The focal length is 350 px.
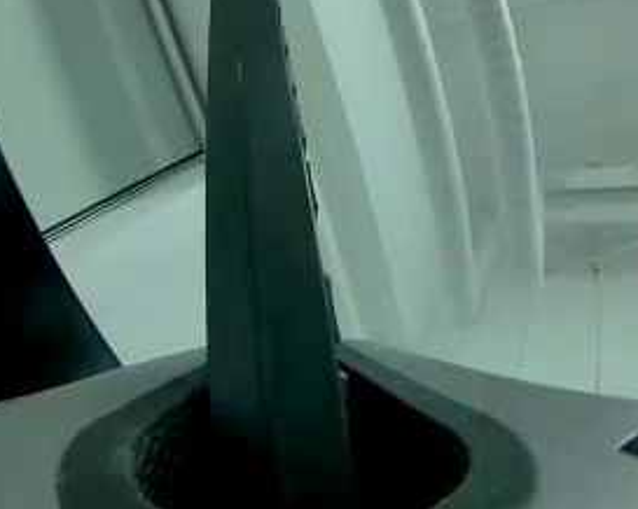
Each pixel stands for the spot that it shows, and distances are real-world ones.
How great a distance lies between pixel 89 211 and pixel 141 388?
2.542 ft

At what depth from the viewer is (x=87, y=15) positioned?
59.4 centimetres

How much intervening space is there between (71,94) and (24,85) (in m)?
0.106

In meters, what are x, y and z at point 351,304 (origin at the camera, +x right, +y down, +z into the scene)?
(0.116, 0.180, 1.286)

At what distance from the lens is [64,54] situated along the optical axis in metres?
0.581

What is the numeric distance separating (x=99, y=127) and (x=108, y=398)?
828mm

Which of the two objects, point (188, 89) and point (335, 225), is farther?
point (335, 225)

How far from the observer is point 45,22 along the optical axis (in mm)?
525

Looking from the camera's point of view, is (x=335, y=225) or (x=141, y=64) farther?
(x=335, y=225)

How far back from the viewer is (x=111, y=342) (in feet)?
2.015

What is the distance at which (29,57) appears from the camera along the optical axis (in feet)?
1.713

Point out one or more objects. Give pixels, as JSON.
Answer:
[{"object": "keyboard", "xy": [251, 183]}]

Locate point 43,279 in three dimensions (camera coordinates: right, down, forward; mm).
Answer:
(-271, 36, 299)

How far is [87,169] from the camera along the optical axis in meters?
0.687

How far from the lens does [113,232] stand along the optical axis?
0.624 metres

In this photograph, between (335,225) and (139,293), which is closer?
(139,293)

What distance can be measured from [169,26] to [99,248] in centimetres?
62.1

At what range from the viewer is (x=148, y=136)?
2.601ft
